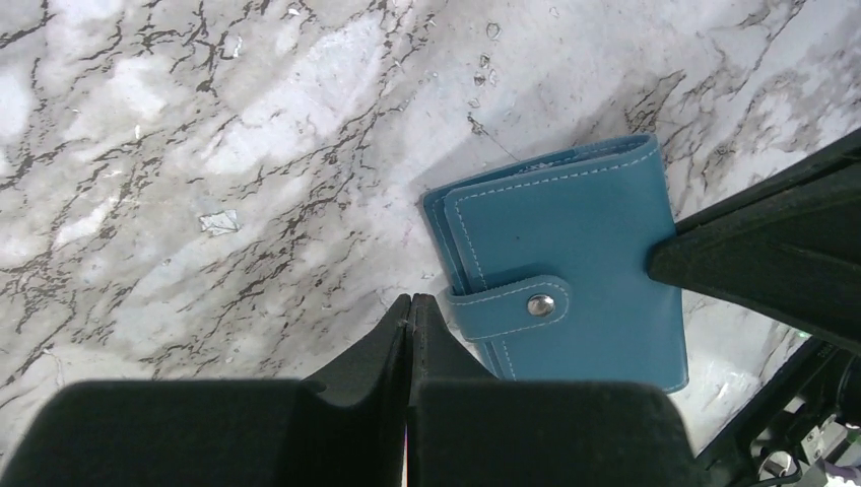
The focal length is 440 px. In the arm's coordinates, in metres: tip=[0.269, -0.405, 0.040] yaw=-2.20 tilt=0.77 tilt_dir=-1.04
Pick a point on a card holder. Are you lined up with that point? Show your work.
Card holder: pixel (579, 244)
Going straight down, the gripper lands at: (391, 285)
Gap right in the image ≈ 0.055 m
Gap up in the image ≈ 0.020 m
Image right, in the arm's axes = (cos(yaw), sin(yaw)) = (cos(-2.20), sin(-2.20)) = (-0.589, -0.808)
Image up, in the arm's axes = (-sin(yaw), cos(yaw)) = (0.808, -0.589)
Move = gap right × image right + gap up × image up = 0.055 × (-0.589, -0.808) + 0.020 × (0.808, -0.589) = (-0.016, -0.056) m
Target = tip + move = (0.269, -0.405) + (-0.016, -0.056) = (0.253, -0.461) m
Distance to move = √((-0.016)² + (-0.056)²) = 0.058 m
Lined up (within 0.02 m)? 0.058 ≥ 0.02, so no
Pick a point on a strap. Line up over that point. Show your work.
Strap: pixel (508, 310)
Going straight down, the gripper lands at: (391, 285)
Gap right in the image ≈ 0.036 m
Gap up in the image ≈ -0.006 m
Image right, in the arm's axes = (cos(yaw), sin(yaw)) = (cos(-2.20), sin(-2.20)) = (-0.589, -0.808)
Image up, in the arm's axes = (-sin(yaw), cos(yaw)) = (0.808, -0.589)
Move = gap right × image right + gap up × image up = 0.036 × (-0.589, -0.808) + (-0.006) × (0.808, -0.589) = (-0.026, -0.026) m
Target = tip + move = (0.269, -0.405) + (-0.026, -0.026) = (0.243, -0.431) m
Distance to move = √((-0.026)² + (-0.026)²) = 0.037 m
Lined up before moving (within 0.02 m)? 0.037 ≥ 0.02, so no
